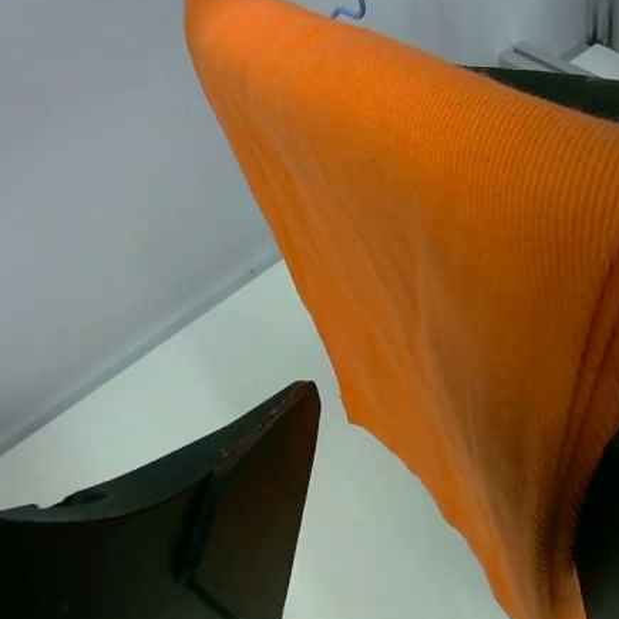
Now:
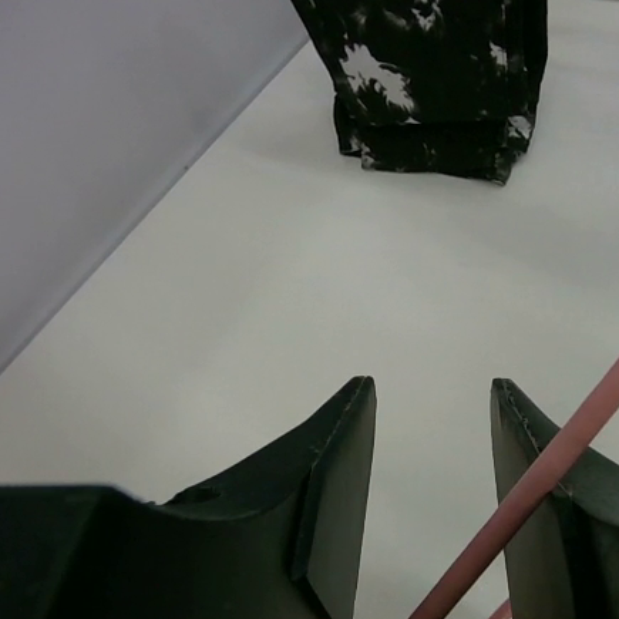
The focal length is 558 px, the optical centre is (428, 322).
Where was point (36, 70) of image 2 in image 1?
[107, 182]
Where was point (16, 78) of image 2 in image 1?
[84, 190]
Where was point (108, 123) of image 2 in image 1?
[176, 230]
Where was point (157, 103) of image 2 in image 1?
[234, 213]
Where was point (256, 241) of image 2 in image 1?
hidden
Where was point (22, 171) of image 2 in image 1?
[72, 272]
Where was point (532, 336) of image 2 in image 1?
out of view
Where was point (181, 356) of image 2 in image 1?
hidden
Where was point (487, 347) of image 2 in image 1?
out of view
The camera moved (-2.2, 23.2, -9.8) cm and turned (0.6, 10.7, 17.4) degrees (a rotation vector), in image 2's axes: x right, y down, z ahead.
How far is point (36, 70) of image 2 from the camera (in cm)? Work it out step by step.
Same point in image 1: (107, 182)
Lens distortion: too large to triangulate
Depth ≈ 54.1 cm
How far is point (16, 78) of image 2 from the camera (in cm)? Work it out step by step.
Same point in image 1: (84, 190)
Lens distortion: too large to triangulate
Depth ≈ 53.1 cm
